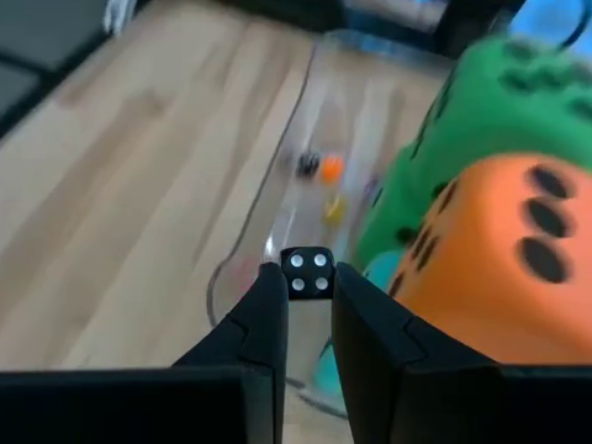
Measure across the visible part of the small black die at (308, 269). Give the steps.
Real span ≈ 1.4 cm
Edge pixels: (308, 247), (308, 299)
Span in the image = 299 - 247 = 52 px
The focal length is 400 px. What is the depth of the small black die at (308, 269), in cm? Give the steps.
Distance from the camera = focal length * real span / span in the image = 400 * 1.4 / 52 = 10.8 cm
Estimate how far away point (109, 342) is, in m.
0.25
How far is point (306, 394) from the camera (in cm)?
24.6
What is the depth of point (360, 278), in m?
0.10
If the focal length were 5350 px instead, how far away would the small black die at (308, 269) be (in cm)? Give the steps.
Distance from the camera = focal length * real span / span in the image = 5350 * 1.4 / 52 = 144.0 cm
